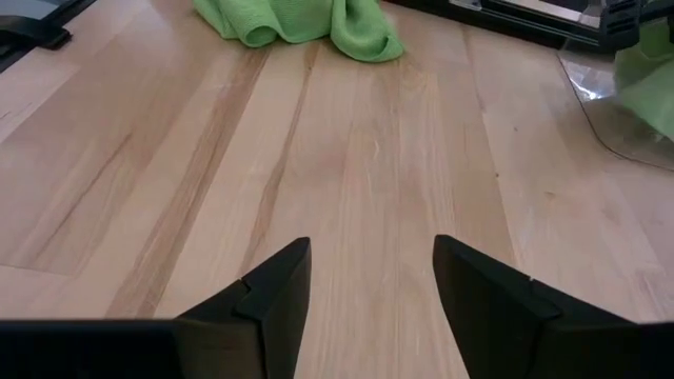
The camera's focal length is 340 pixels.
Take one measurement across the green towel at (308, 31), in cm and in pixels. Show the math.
True span ~ 18.8 cm
Edge pixels: (217, 31), (392, 31)
Span in pixels = 392 - 217 = 175 px
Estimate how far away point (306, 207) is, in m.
0.248
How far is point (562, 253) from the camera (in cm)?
27.3
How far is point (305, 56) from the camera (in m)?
0.364
